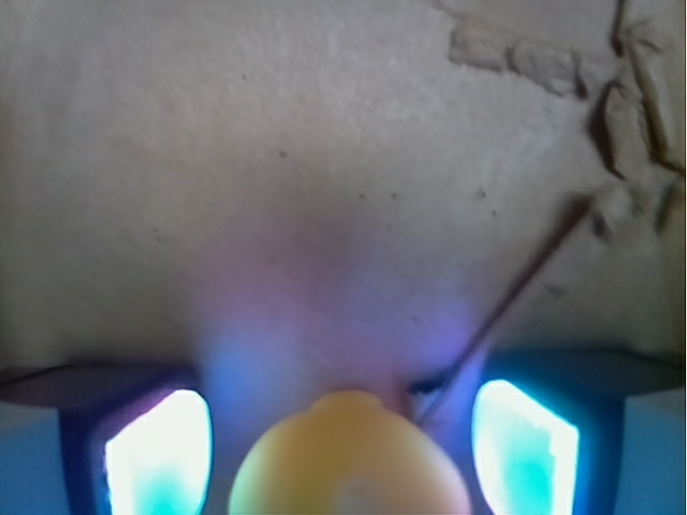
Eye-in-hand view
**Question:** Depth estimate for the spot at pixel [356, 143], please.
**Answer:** 5.7 cm

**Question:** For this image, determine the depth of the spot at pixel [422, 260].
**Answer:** 6.1 cm

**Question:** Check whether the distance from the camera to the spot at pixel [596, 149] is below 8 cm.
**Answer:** Yes

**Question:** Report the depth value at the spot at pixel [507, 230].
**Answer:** 6.0 cm

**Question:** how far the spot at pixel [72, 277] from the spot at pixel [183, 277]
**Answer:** 2.0 cm

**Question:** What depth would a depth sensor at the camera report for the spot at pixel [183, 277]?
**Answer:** 6.1 cm

